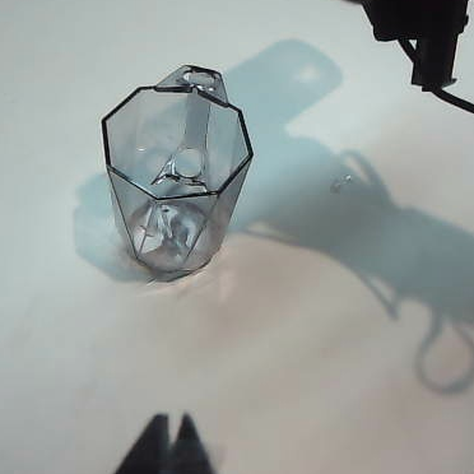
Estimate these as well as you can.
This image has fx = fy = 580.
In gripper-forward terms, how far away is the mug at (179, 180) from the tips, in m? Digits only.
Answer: 0.29
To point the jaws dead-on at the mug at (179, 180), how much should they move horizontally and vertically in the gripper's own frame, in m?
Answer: left by 0.03 and down by 0.10
